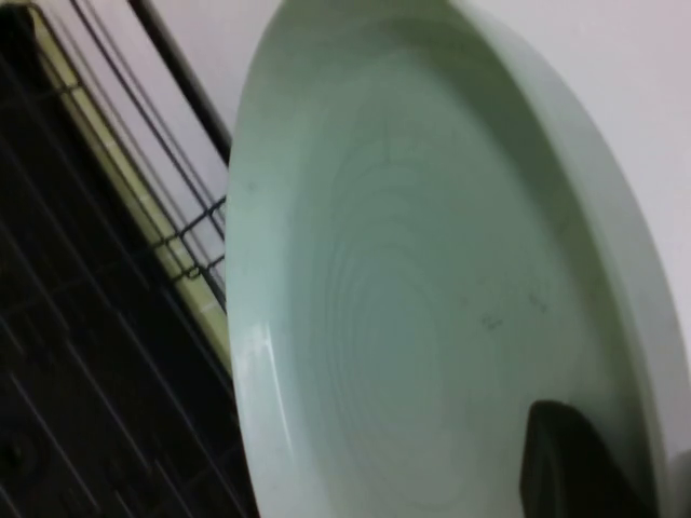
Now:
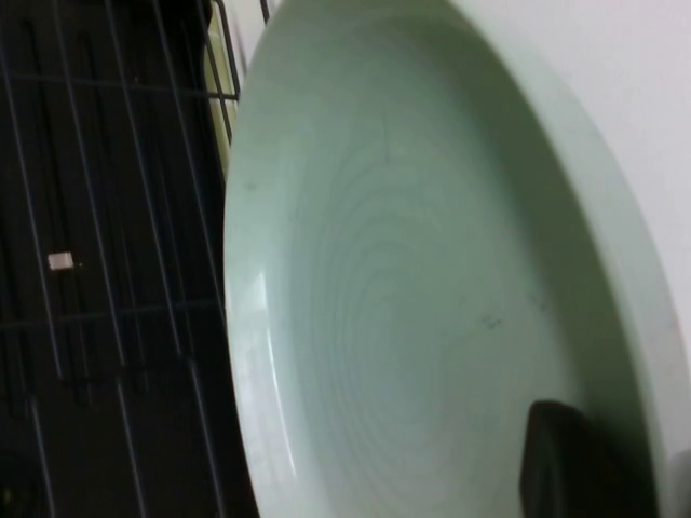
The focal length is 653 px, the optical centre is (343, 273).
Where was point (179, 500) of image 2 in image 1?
[152, 415]
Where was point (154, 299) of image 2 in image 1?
[76, 272]
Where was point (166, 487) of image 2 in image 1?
[139, 409]
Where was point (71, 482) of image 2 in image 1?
[62, 427]
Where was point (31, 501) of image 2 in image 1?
[36, 449]
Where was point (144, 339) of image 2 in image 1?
[79, 305]
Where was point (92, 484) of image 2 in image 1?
[78, 423]
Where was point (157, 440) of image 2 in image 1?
[118, 378]
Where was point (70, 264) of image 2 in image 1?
out of view
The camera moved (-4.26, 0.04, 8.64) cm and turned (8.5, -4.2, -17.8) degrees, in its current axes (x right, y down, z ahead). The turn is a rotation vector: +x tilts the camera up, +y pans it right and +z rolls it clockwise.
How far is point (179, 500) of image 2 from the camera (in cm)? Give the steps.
Same point in image 1: (152, 415)
Lens distortion: small
Without the rotation = (152, 415) rotated by (-8.5, 4.2, 17.8) degrees = (147, 455)
Parallax in y = 455 - 500 = -45 px
Pixels from centre = 455 - 273 = 182 px
Depth = (focal length * move down - pixels from centre * move ahead) / parallax = (653 * 0.04 - 182 * 8.64) / (-45) = (26.12 - 1572.48) / (-45) = -1546.36 / (-45) = 34.4 cm
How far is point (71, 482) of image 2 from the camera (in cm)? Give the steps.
Same point in image 1: (62, 427)
Lens distortion: small
Without the rotation = (62, 427) rotated by (-8.5, 4.2, 17.8) degrees = (59, 437)
Parallax in y = 437 - 482 = -45 px
Pixels from centre = 437 - 273 = 164 px
Depth = (focal length * move down - pixels from centre * move ahead) / parallax = (653 * 0.04 - 164 * 8.64) / (-45) = (26.12 - 1416.96) / (-45) = -1390.84 / (-45) = 30.9 cm
